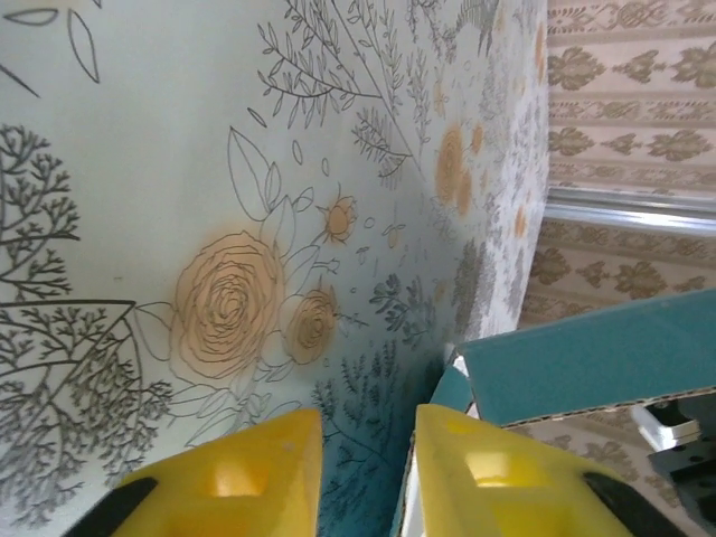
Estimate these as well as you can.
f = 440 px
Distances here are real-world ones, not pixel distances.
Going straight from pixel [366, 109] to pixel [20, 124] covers 112 mm.
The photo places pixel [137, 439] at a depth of 96 mm.
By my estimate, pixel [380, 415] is 225 mm from the camera.
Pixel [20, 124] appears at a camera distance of 67 mm.
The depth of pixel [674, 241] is 683 mm.
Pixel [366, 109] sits 157 mm from the camera.
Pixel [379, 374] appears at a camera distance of 214 mm.
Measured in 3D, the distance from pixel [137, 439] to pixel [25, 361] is 32 mm.
